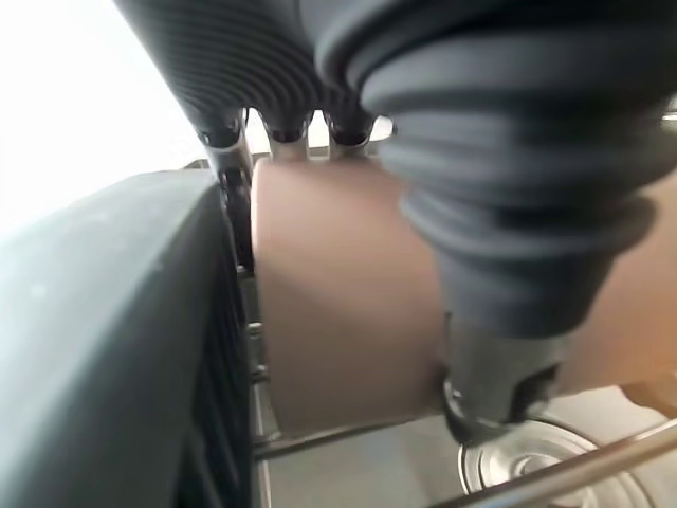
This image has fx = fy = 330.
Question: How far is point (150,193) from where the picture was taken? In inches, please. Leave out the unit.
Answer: 4.2

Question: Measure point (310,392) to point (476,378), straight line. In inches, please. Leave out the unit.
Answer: 1.5

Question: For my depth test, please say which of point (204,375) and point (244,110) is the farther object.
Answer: point (244,110)

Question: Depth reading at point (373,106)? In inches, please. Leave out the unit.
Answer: 2.5

